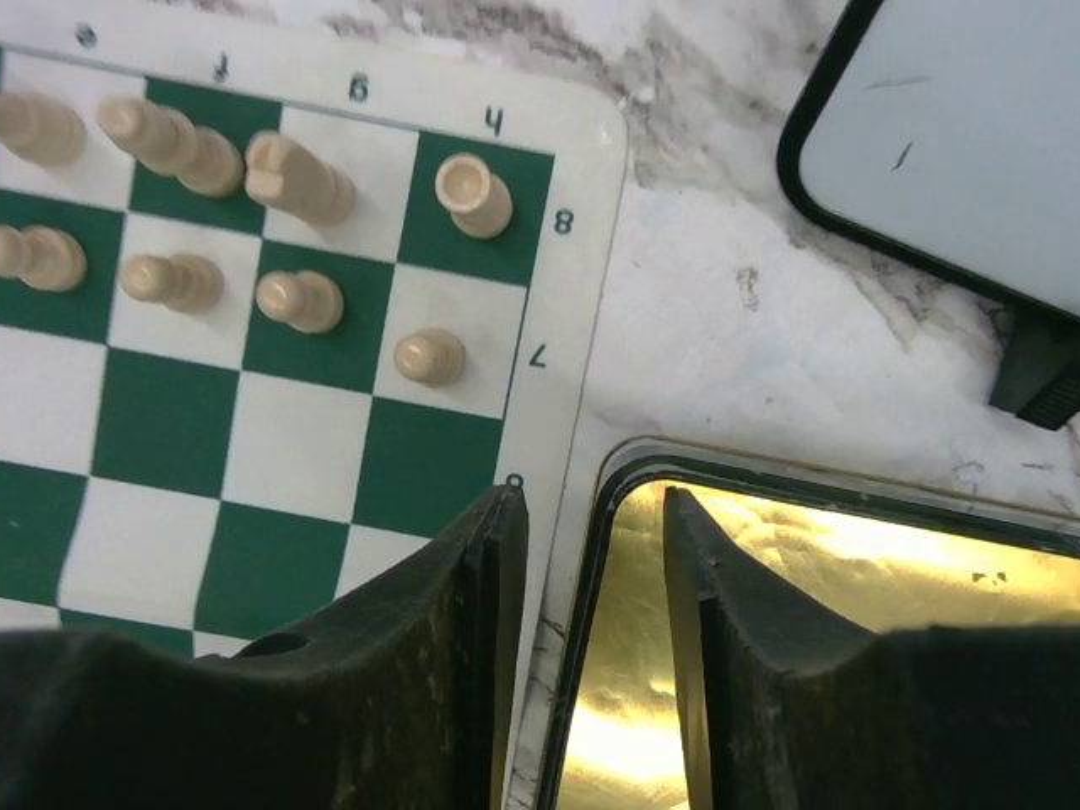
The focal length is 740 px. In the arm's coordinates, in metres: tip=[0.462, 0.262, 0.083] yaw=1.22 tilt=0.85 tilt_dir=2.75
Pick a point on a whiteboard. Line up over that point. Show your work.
Whiteboard: at (1079, 144)
Spot straight below the gripper: (592, 495)
Offset right in the image ≈ 0.101 m
Offset up in the image ≈ 0.073 m
Image right, in the arm's axes = (cos(yaw), sin(yaw)) = (cos(1.22), sin(1.22)) = (0.344, 0.939)
Image up, in the arm's axes = (-sin(yaw), cos(yaw)) = (-0.939, 0.344)
Move = offset right × image right + offset up × image up = 0.101 × (0.344, 0.939) + 0.073 × (-0.939, 0.344) = (-0.034, 0.120) m
Goal = tip + move = (0.462, 0.262) + (-0.034, 0.120) = (0.428, 0.382) m
Length of the move = √((-0.034)² + 0.120²) = 0.125 m
Already lined up (within 0.02 m)? 0.125 ≥ 0.02, so no
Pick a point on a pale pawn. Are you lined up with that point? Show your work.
Pale pawn: at (299, 296)
Spot straight below the gripper: (592, 495)
Offset right in the image ≈ -0.071 m
Offset up in the image ≈ 0.046 m
Image right, in the arm's axes = (cos(yaw), sin(yaw)) = (cos(1.22), sin(1.22)) = (0.344, 0.939)
Image up, in the arm's axes = (-sin(yaw), cos(yaw)) = (-0.939, 0.344)
Move = offset right × image right + offset up × image up = -0.071 × (0.344, 0.939) + 0.046 × (-0.939, 0.344) = (-0.068, -0.051) m
Goal = tip + move = (0.462, 0.262) + (-0.068, -0.051) = (0.394, 0.211) m
Length of the move = √((-0.068)² + (-0.051)²) = 0.085 m
Lined up (within 0.02 m)? 0.085 ≥ 0.02, so no
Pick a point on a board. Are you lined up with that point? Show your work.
Board: at (174, 471)
Spot straight below the gripper: (592, 495)
Offset right in the image ≈ -0.117 m
Offset up in the image ≈ 0.001 m
Image right, in the arm's axes = (cos(yaw), sin(yaw)) = (cos(1.22), sin(1.22)) = (0.344, 0.939)
Image up, in the arm's axes = (-sin(yaw), cos(yaw)) = (-0.939, 0.344)
Move = offset right × image right + offset up × image up = -0.117 × (0.344, 0.939) + 0.001 × (-0.939, 0.344) = (-0.041, -0.110) m
Goal = tip + move = (0.462, 0.262) + (-0.041, -0.110) = (0.421, 0.152) m
Length of the move = √((-0.041)² + (-0.110)²) = 0.117 m
Lined up (within 0.02 m)? 0.117 ≥ 0.02, so no
